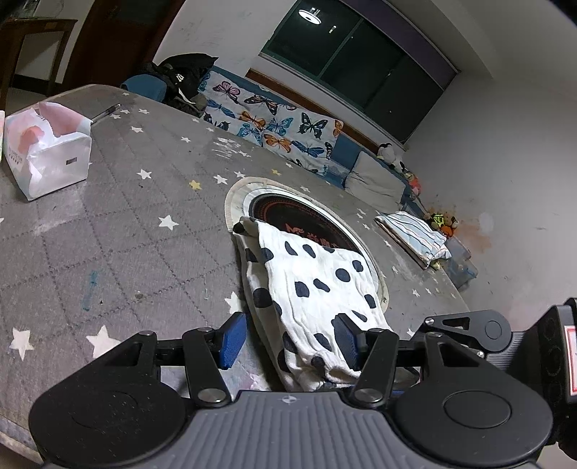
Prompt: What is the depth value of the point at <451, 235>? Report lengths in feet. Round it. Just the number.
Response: 7

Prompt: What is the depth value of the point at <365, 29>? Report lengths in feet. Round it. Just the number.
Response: 7

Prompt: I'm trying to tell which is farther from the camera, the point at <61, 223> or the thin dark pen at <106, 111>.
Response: thin dark pen at <106, 111>

